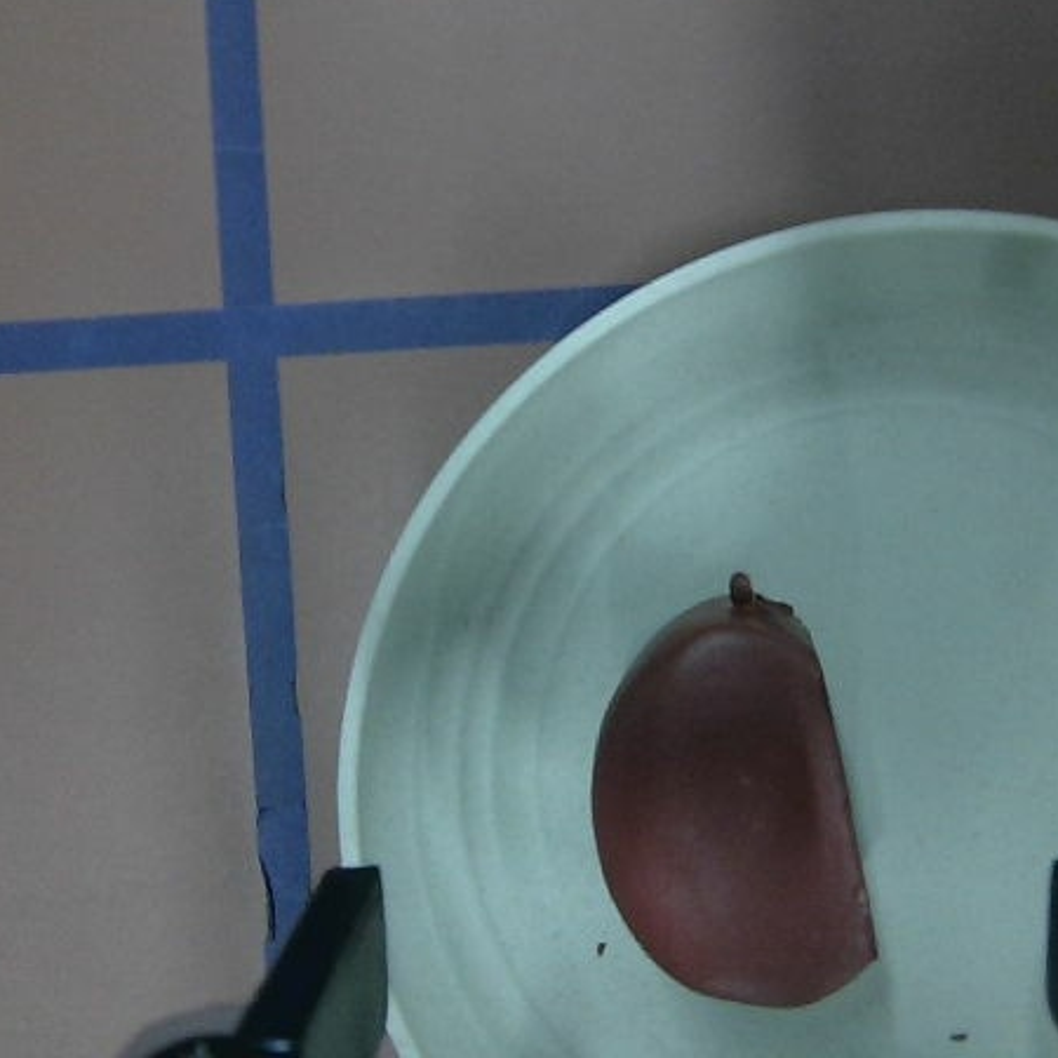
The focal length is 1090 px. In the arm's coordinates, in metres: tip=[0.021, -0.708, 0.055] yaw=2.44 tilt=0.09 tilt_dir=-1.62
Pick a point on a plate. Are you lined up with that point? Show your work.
Plate: pixel (1049, 480)
Going straight down, the gripper lands at: (708, 879)
Offset right in the picture ≈ 0.063 m
Offset up in the picture ≈ 0.059 m
Picture right, in the arm's axes = (cos(yaw), sin(yaw)) = (cos(2.44), sin(2.44)) = (-0.764, 0.645)
Picture up, in the arm's axes = (-sin(yaw), cos(yaw)) = (-0.645, -0.764)
Move = offset right · picture right + offset up · picture up = 0.063 · (-0.764, 0.645) + 0.059 · (-0.645, -0.764) = (-0.086, -0.004) m
Goal = tip + move = (0.021, -0.708) + (-0.086, -0.004) = (-0.065, -0.712) m
Distance to move = √((-0.086)² + (-0.004)²) = 0.086 m
Lined up (within 0.02 m)? 0.086 ≥ 0.02, so no
